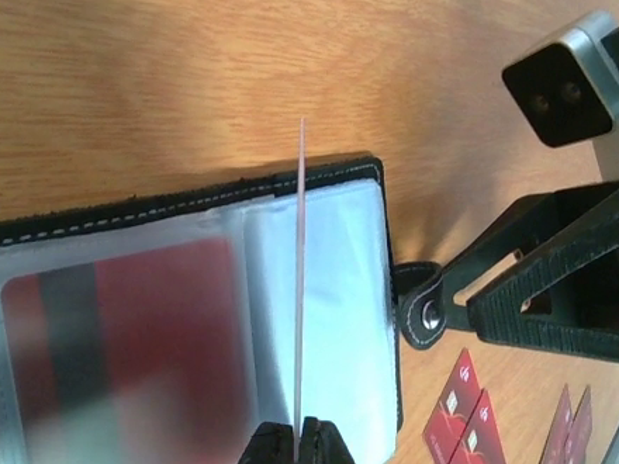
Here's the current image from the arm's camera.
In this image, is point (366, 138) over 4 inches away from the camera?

yep

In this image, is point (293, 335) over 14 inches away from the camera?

nope

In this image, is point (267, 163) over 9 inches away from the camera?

nope

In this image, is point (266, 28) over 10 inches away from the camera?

nope

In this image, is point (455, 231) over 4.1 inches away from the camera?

yep

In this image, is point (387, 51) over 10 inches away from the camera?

nope

